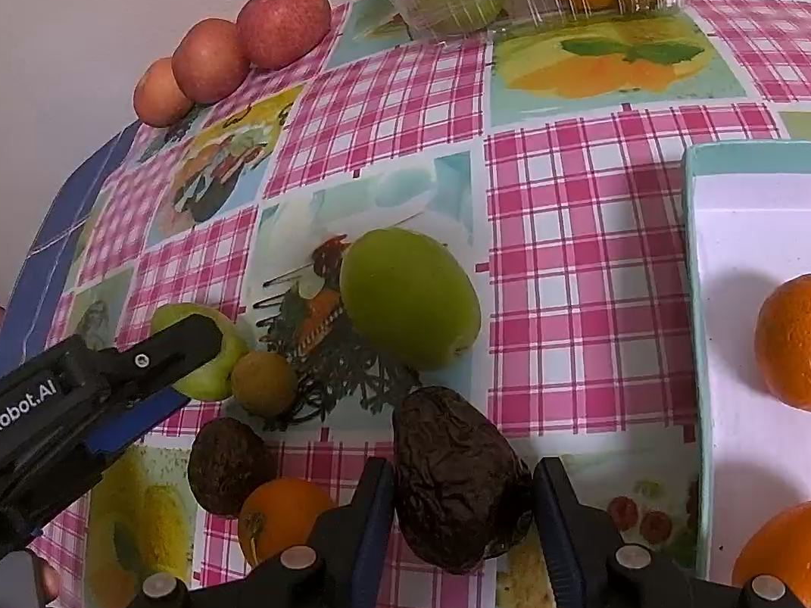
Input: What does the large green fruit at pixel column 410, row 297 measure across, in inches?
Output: about 1.5 inches
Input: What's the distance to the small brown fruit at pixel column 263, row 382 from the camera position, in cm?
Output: about 15.7 centimeters
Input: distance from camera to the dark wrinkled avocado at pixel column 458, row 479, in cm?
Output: about 10.5 centimeters
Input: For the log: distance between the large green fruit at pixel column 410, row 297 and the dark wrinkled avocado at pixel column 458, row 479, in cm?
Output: about 5.4 centimeters
